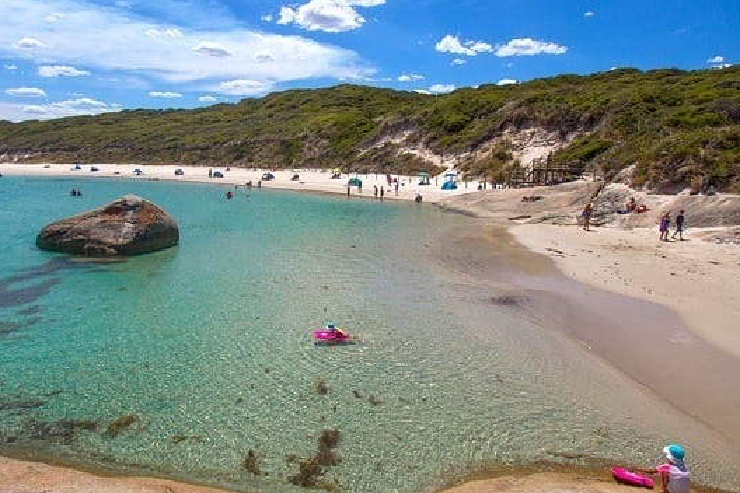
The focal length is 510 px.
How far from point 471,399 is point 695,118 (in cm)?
4564

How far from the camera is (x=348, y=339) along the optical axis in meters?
12.8

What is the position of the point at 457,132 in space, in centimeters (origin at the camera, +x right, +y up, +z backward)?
(1255, 1662, -7401)

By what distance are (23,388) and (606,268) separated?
19713mm

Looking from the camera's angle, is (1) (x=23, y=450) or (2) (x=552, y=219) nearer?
(1) (x=23, y=450)

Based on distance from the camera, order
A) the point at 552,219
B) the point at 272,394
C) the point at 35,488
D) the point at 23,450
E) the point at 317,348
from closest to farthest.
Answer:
1. the point at 35,488
2. the point at 23,450
3. the point at 272,394
4. the point at 317,348
5. the point at 552,219

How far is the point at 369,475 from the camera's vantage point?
769 centimetres

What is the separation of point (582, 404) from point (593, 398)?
1.21 feet

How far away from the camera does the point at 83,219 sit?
22453mm

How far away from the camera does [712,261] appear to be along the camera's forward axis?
20640 mm

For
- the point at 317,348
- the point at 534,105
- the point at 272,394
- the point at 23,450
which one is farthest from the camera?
the point at 534,105

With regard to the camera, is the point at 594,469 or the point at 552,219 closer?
the point at 594,469

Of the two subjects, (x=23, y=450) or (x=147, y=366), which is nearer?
(x=23, y=450)

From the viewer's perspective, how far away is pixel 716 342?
497 inches

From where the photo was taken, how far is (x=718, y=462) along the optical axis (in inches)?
319

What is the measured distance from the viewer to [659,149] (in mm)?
36798

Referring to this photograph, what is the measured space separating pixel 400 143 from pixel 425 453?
244 feet

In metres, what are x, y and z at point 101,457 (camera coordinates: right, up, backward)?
(-4.24, -3.33, -7.79)

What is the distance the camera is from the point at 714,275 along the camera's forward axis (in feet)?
61.0

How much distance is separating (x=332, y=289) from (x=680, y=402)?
1060 cm

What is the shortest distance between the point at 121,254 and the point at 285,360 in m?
13.8

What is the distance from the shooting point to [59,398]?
9.42 metres

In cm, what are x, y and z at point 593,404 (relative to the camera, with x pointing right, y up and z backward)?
(422, -299, -991)
